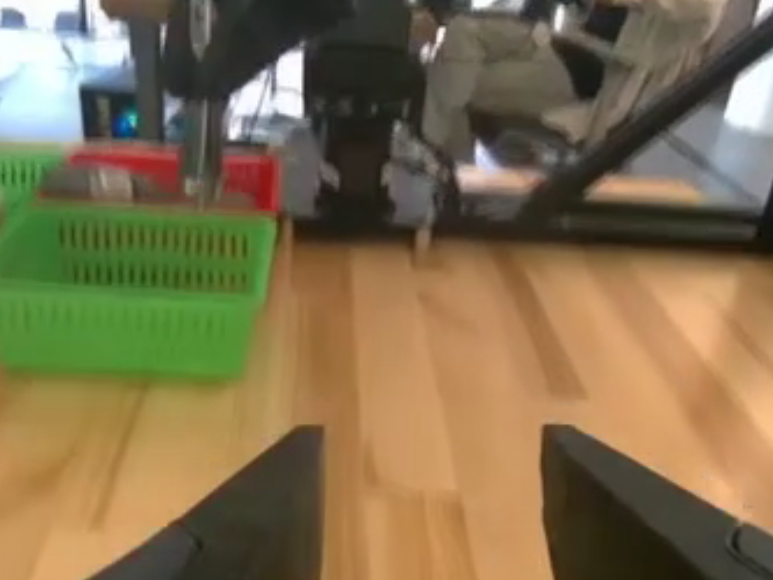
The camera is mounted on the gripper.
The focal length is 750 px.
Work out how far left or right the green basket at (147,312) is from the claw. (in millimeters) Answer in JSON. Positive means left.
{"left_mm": 126}
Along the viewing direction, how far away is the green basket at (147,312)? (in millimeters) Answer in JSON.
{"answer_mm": 377}
